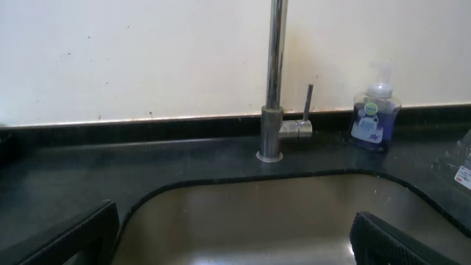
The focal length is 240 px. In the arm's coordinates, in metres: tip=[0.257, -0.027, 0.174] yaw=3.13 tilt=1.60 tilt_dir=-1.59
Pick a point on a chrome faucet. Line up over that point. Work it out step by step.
Chrome faucet: pixel (274, 73)
Going straight down, the gripper lands: below the image
Error right in the image ≈ 0.055 m
Error up in the image ≈ 0.288 m
Image right, in the arm's axes = (cos(yaw), sin(yaw)) = (cos(3.13), sin(3.13)) = (-1.000, 0.012)
Image up, in the arm's axes = (-sin(yaw), cos(yaw)) = (-0.012, -1.000)
Move = error right × image right + error up × image up = 0.055 × (-1.000, 0.012) + 0.288 × (-0.012, -1.000) = (-0.058, -0.287) m
Target = tip + move = (0.257, -0.027) + (-0.058, -0.287) = (0.199, -0.314) m
Length of the move = √((-0.058)² + (-0.287)²) = 0.293 m
Lined up already (within 0.02 m)? 0.293 ≥ 0.02, so no
